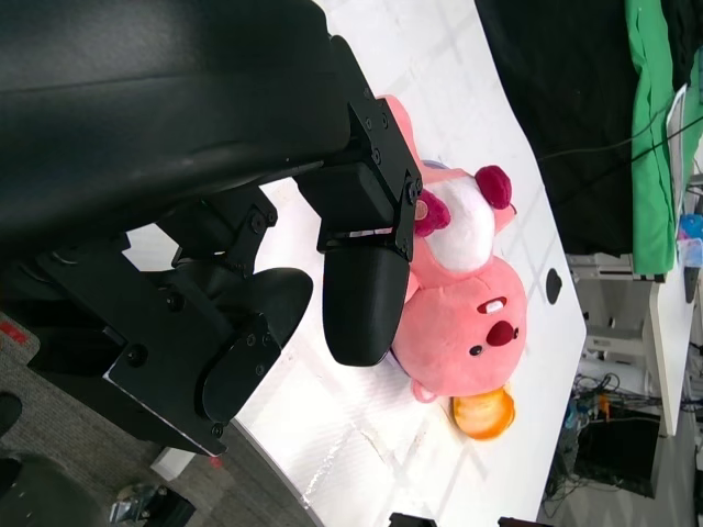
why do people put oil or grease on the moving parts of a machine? it cuts down friction so the parts move smoothly and wear out more slowly.
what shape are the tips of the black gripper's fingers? rounded, like smooth pads
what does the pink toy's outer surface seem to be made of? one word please fabric
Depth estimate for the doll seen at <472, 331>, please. 310 millimeters
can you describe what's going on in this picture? a black robot gripper is held over a white table, close to a pink stuffed animal with a white belly. a small shiny orange item sits by the toy's head. the view is turned sideways, with green and black cloth and a cluttered work area in the background.
